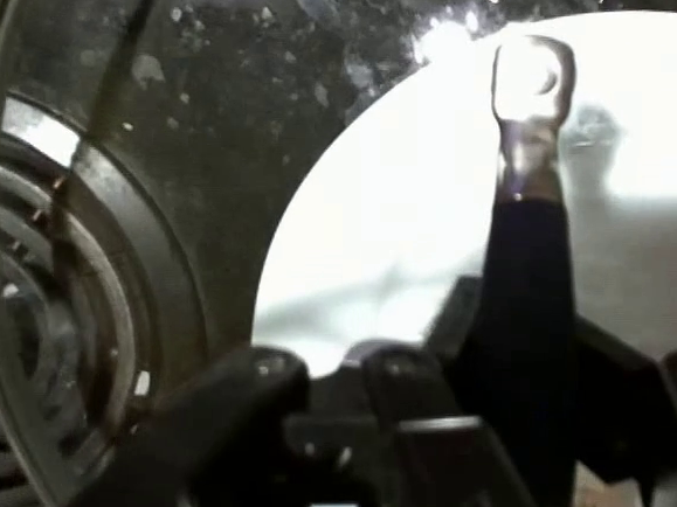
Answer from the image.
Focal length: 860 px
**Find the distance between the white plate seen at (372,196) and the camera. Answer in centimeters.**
Around 26.4 cm

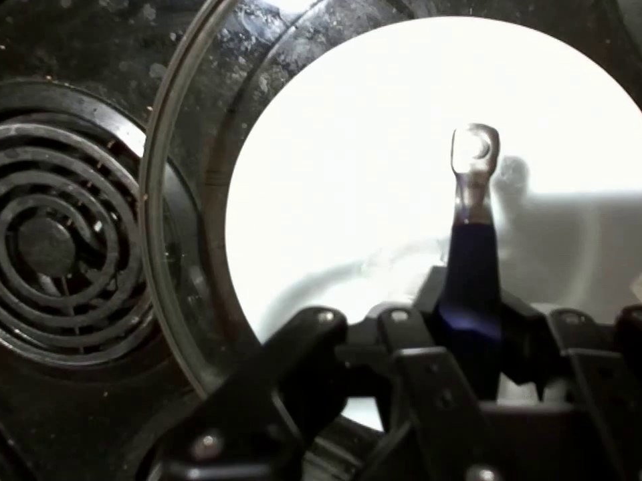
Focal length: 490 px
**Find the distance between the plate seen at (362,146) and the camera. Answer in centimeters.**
Around 24.6 cm

